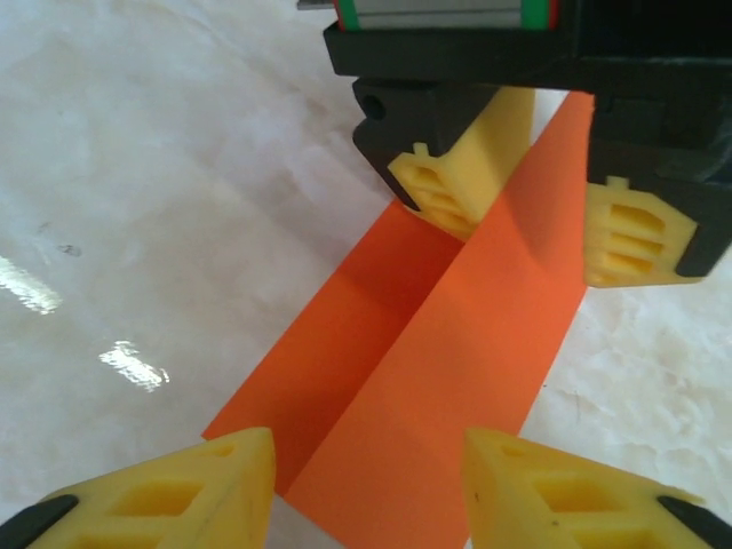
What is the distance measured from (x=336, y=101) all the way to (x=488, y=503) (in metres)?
0.159

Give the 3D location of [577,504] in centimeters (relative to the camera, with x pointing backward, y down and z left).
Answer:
(-7.1, 3.6, -3.4)

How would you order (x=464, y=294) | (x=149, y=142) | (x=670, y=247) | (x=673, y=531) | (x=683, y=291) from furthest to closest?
(x=683, y=291) → (x=149, y=142) → (x=464, y=294) → (x=670, y=247) → (x=673, y=531)

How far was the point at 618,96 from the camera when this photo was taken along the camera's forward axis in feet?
0.214

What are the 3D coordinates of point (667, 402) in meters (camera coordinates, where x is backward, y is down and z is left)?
(-0.215, 0.059, -0.145)

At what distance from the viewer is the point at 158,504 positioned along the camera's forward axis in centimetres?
7.2

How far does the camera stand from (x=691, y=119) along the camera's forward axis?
6.1cm

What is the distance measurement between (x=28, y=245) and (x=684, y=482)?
27.7 centimetres

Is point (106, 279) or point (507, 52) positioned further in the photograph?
point (106, 279)

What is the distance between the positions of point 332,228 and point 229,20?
3.62 inches

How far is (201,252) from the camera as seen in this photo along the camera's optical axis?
148 mm

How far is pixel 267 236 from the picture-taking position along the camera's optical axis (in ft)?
0.518

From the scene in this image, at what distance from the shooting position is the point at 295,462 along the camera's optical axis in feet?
0.464

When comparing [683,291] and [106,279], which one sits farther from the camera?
[683,291]

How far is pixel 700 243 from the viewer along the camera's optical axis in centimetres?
8.3

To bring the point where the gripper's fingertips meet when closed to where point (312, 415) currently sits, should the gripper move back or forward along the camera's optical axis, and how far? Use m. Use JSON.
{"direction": "forward", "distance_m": 0.054}

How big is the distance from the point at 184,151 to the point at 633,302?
8.47 inches

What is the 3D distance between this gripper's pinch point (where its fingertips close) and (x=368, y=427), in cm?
1.1

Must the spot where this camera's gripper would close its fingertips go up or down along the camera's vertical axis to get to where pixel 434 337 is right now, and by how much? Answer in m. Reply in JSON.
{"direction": "up", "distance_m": 0.020}

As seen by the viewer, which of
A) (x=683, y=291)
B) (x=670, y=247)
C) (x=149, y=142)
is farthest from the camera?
(x=683, y=291)

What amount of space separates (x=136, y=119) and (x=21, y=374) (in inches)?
3.42

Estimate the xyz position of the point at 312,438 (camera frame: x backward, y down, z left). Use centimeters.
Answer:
(-14.6, 5.2, 1.7)

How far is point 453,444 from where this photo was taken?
0.120 meters

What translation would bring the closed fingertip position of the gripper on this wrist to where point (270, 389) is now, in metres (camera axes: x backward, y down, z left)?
(-0.052, 0.000, 0.032)

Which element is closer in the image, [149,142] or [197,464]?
[197,464]

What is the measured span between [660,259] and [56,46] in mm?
187

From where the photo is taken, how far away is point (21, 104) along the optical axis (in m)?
0.138
